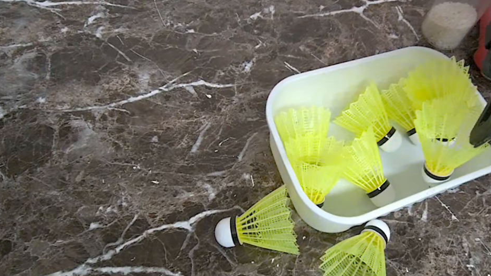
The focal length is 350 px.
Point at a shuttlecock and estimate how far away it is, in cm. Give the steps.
Pixel: (262, 228)
Endpoints: (214, 235), (291, 219)
Size in the image = sqrt((291 - 214)^2 + (235 - 219)^2) = 79 px
Actual size ≈ 7.7 cm
Depth = focal length * actual size / size in the image = 350 * 7.7 / 79 = 34.1 cm
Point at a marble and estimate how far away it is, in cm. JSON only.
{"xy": [63, 138], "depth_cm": 38.5}
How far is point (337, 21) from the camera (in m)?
0.523
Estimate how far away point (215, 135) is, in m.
0.410
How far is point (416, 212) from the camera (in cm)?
39.5
